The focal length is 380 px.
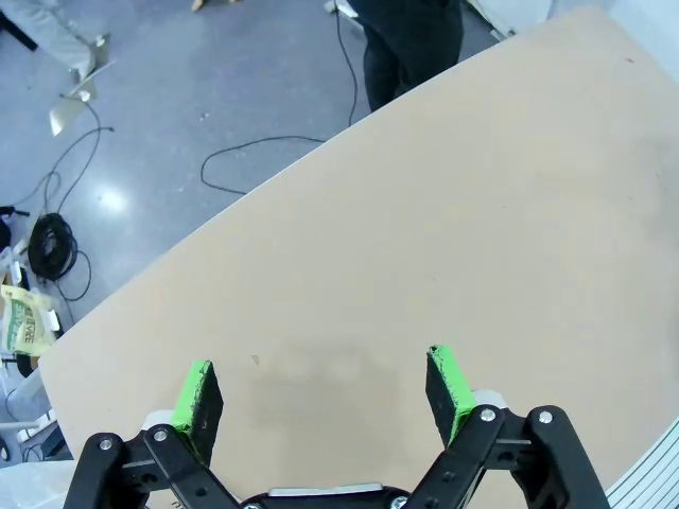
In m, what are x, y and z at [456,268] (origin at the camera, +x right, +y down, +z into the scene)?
(0.126, -0.006, 0.428)

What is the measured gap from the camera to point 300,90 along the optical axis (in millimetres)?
1620

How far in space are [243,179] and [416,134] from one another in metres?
1.218

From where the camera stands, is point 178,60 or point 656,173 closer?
point 656,173

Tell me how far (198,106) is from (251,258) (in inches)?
62.61

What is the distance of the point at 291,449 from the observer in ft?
1.348

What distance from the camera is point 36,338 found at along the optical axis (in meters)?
1.350

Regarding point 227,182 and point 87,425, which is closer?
point 87,425

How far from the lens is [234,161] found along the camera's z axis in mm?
1576

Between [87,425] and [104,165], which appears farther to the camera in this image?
[104,165]

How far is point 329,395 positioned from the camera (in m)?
0.420

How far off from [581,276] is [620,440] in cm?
21.3

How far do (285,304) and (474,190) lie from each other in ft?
0.882

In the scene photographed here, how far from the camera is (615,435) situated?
1.164ft

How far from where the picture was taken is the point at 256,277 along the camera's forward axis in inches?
18.24

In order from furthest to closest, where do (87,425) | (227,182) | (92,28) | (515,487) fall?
(92,28)
(227,182)
(87,425)
(515,487)

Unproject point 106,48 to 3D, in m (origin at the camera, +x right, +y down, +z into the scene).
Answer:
(-1.698, -1.595, 1.993)

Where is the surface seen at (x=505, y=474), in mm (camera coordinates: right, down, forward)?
(180, 228, 369)

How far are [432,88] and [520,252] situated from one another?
0.258m

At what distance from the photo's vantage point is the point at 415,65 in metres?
0.901

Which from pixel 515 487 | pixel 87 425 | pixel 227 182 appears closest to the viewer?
pixel 515 487

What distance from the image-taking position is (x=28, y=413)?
1533 millimetres

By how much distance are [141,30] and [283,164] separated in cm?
170.5
